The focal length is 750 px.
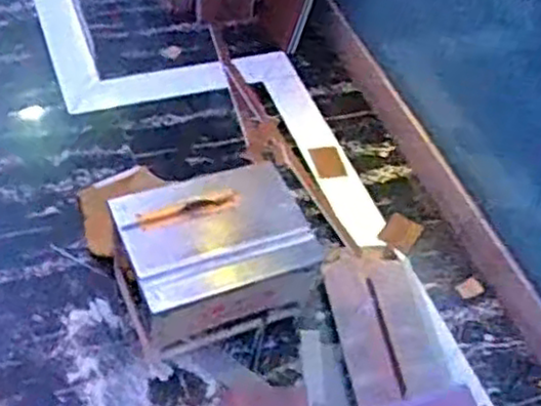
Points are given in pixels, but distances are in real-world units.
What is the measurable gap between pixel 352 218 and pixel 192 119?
0.50 metres

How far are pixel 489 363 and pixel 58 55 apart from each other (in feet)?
4.55

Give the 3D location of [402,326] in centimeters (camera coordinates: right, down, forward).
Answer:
(28.8, 27.1, 165.0)

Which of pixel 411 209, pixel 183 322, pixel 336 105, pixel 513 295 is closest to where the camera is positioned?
pixel 183 322

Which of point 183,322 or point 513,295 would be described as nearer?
point 183,322

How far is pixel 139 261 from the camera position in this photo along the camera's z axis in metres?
1.46

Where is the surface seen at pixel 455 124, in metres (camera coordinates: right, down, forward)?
(0.476, -0.202, 1.944)

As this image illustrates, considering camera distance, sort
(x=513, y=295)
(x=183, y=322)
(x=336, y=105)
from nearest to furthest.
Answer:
(x=183, y=322) < (x=513, y=295) < (x=336, y=105)

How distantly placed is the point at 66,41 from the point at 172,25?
310 mm

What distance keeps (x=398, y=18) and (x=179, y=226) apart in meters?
0.90

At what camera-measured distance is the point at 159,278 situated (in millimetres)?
1448

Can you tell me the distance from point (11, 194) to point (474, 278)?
1.12m

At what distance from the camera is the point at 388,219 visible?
1.91 meters

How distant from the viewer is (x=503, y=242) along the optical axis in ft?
5.99

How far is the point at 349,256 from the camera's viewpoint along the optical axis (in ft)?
5.66

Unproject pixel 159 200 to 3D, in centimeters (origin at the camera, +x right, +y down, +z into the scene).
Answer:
(-22.9, -0.5, 153.1)

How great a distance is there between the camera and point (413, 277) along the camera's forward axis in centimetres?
172.9

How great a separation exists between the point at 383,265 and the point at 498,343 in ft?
1.02

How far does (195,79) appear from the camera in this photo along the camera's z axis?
206.7 centimetres

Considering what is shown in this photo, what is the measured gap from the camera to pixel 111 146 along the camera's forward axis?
1899 millimetres

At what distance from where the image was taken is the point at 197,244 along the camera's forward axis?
1.48m

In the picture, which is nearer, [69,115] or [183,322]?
[183,322]
